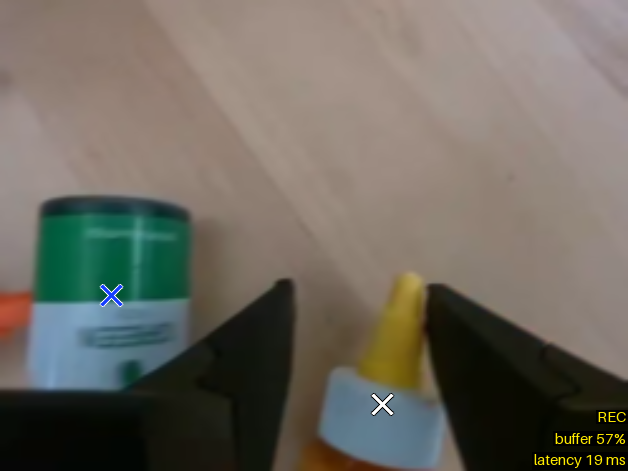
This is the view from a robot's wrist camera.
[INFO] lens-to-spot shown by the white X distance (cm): 9.9
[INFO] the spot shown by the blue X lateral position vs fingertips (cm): left: 5.4
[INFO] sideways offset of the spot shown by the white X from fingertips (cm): right: 0.4
